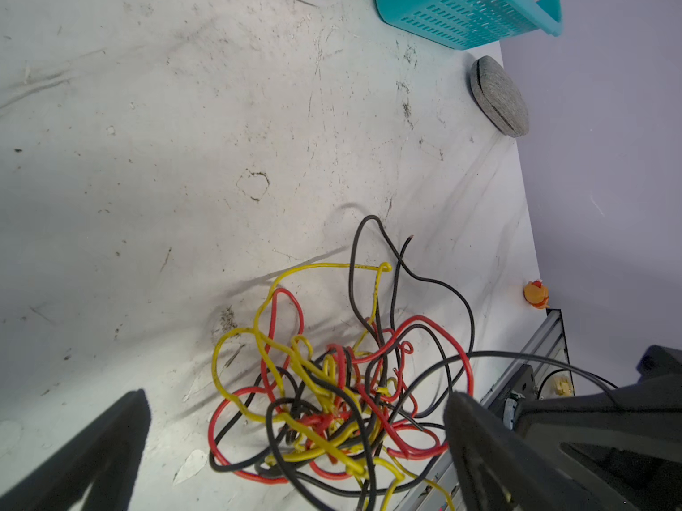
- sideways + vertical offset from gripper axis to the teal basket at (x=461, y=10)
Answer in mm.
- About 160 millimeters to the right and 141 millimeters up.
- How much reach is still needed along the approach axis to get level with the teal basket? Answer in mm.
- 290 millimeters from the fingertips.
